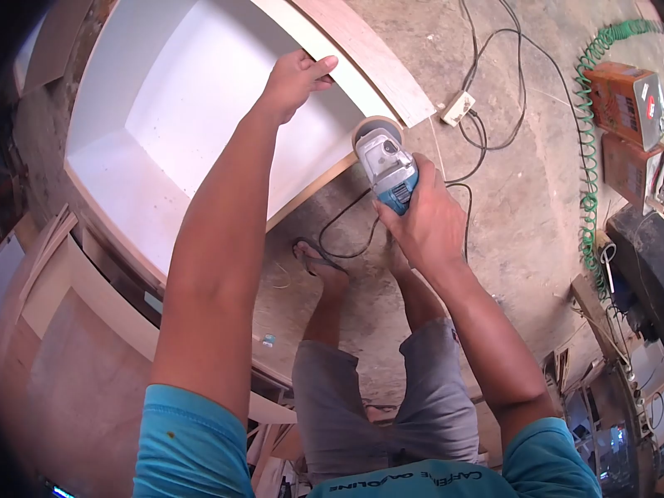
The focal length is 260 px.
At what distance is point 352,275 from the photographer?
97.3 centimetres

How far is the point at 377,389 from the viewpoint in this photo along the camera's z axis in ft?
5.221

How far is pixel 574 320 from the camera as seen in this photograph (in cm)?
95.5

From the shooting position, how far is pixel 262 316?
3.900 ft

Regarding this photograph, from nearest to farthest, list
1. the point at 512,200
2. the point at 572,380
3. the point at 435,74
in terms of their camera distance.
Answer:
1. the point at 435,74
2. the point at 512,200
3. the point at 572,380

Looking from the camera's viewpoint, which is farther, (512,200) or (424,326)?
(512,200)

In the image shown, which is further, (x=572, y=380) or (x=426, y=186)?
(x=572, y=380)

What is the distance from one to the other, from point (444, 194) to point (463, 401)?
16.02 inches

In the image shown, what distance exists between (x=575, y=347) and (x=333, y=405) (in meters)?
1.930

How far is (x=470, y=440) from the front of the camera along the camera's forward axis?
346 millimetres

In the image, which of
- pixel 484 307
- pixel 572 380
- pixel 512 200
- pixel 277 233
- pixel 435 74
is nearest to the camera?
pixel 484 307

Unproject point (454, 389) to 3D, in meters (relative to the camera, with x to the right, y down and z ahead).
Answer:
(0.238, 0.280, 0.406)

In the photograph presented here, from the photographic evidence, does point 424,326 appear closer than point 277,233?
Yes

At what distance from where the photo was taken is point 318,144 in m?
0.661

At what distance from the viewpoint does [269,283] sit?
1.056 meters

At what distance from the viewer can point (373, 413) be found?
1.675 meters

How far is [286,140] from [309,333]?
548mm

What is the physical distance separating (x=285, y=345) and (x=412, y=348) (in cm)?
90.3

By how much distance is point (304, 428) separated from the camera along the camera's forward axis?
18.89 inches

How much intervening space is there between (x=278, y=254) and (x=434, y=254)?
0.767 meters

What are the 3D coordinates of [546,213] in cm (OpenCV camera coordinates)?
(75.4, -13.3, 65.8)

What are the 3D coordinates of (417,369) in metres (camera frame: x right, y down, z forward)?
(0.187, 0.271, 0.505)

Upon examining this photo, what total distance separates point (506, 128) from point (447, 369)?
65.5cm
